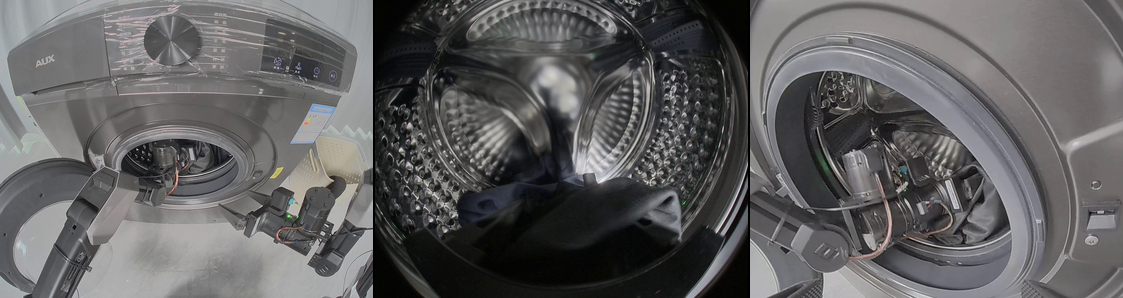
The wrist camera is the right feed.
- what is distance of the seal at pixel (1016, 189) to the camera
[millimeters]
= 114
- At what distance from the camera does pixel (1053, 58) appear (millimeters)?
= 81
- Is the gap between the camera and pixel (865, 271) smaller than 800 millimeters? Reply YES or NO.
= YES.
